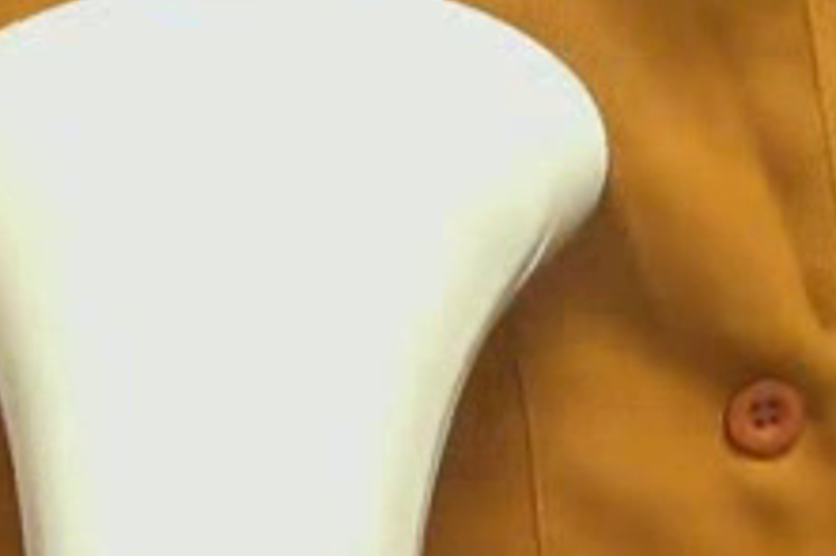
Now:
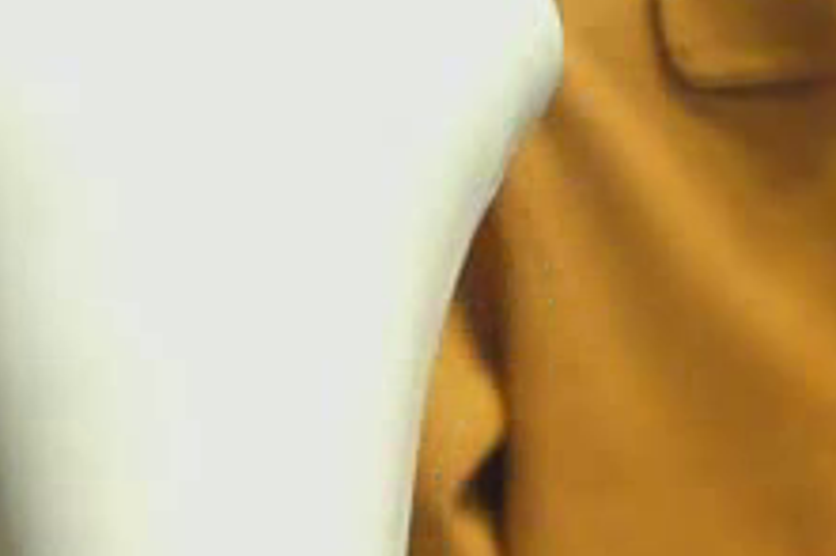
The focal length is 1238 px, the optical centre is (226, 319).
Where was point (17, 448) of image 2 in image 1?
moved
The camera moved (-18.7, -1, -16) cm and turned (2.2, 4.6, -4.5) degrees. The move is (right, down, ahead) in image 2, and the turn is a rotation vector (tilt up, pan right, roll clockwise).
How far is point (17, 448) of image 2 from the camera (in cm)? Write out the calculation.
In image 1: it moved, so can't triangulate
Depth ≈ 10.7 cm
